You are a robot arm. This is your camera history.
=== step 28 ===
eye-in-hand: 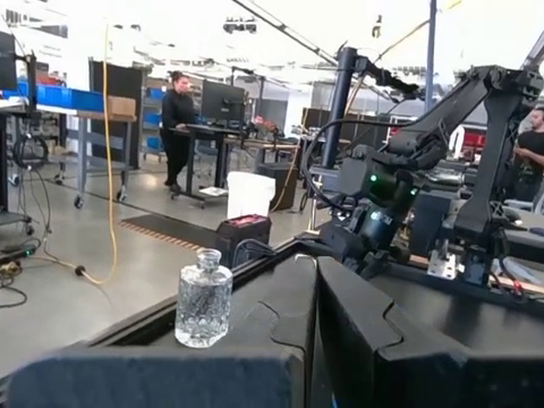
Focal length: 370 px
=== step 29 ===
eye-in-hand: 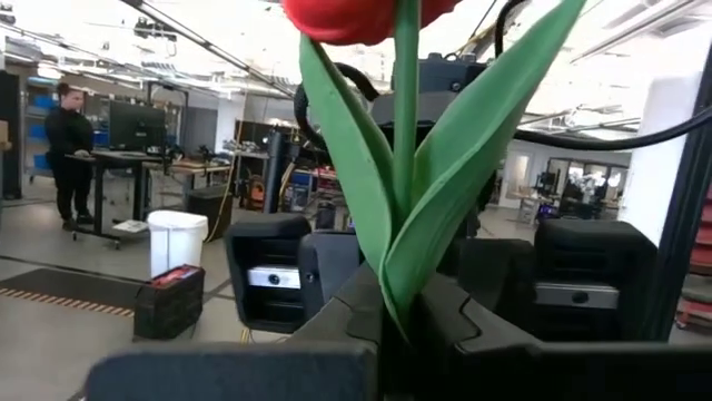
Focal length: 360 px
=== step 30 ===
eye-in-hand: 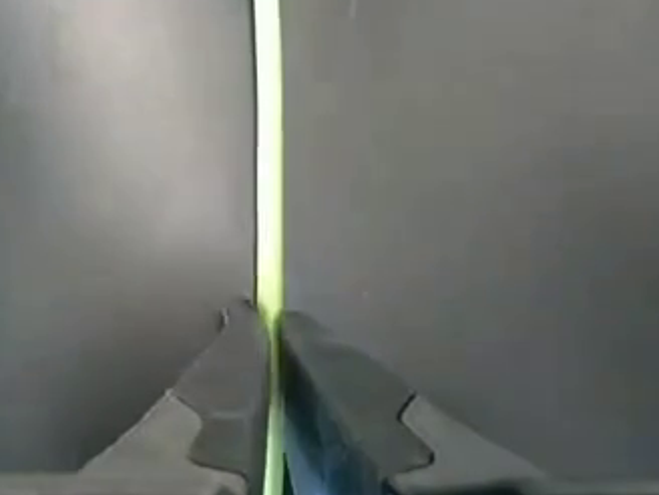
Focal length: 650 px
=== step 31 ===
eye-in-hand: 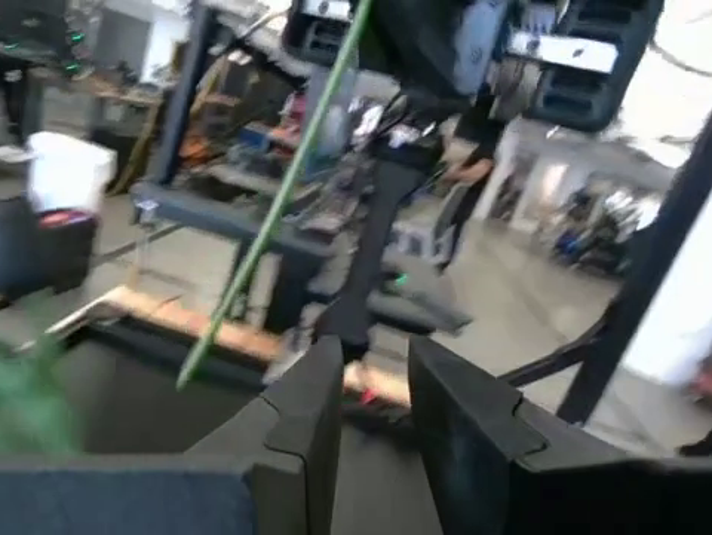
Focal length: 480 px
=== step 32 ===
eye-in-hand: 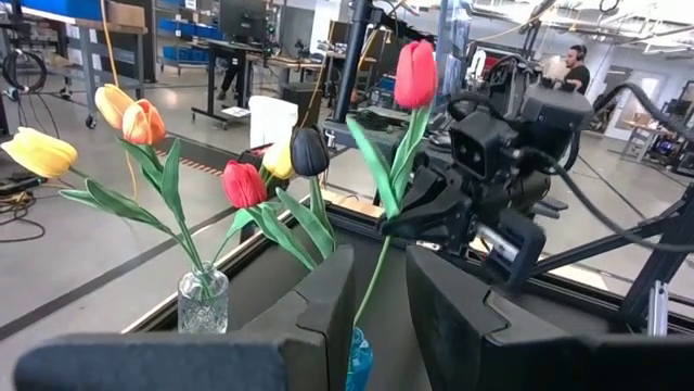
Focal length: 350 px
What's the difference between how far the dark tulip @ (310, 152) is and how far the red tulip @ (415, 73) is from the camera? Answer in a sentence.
The difference in camera distance, the dark tulip @ (310, 152) minus the red tulip @ (415, 73), is 0.04 m.
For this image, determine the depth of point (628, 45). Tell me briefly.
The distance between the lens and point (628, 45) is 4.55 m.
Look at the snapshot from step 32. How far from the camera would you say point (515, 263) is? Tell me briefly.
Point (515, 263) is at a depth of 0.29 m.
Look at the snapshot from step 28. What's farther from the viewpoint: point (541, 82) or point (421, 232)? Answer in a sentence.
Of point (541, 82) and point (421, 232), the camera is farther from point (421, 232).
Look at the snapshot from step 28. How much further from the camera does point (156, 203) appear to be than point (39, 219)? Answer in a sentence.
The distance from the camera to point (156, 203) exceeds that to point (39, 219) by 1.07 m.
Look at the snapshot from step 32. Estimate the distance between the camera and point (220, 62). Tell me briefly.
The range from the camera to point (220, 62) is 4.48 m.
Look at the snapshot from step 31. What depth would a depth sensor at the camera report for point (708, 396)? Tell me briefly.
The picture puts point (708, 396) at a depth of 3.70 m.
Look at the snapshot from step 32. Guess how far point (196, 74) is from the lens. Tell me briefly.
The camera is separated from point (196, 74) by 5.85 m.
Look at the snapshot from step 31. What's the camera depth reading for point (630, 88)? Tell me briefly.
The picture puts point (630, 88) at a depth of 0.20 m.
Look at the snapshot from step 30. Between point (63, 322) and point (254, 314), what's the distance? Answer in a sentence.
In the real scene, point (63, 322) and point (254, 314) are separated by 0.03 m, point to point.
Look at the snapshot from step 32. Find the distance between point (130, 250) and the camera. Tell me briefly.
Point (130, 250) is at a depth of 1.93 m.
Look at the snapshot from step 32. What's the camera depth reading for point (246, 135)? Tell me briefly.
Point (246, 135) has a depth from the camera of 4.07 m.
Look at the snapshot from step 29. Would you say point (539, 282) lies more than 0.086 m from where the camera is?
Yep.
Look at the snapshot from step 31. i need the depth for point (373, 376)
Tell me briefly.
The range from the camera to point (373, 376) is 0.81 m.
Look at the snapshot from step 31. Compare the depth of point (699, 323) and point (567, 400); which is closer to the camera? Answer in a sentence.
Checking point (699, 323) against point (567, 400), the one with less depth is point (567, 400).
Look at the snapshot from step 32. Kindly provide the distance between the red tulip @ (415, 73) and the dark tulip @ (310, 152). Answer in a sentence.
Measured in 3D, the distance from the red tulip @ (415, 73) to the dark tulip @ (310, 152) is 0.11 m.
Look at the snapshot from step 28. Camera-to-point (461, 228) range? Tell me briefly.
Measured from the camera, point (461, 228) is 0.67 m away.
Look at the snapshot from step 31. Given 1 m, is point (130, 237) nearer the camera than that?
Nope.
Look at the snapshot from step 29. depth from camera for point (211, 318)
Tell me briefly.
The distance from the camera to point (211, 318) is 2.58 m.
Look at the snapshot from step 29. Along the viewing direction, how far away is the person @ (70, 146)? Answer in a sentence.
The person @ (70, 146) has a depth from the camera of 3.58 m.
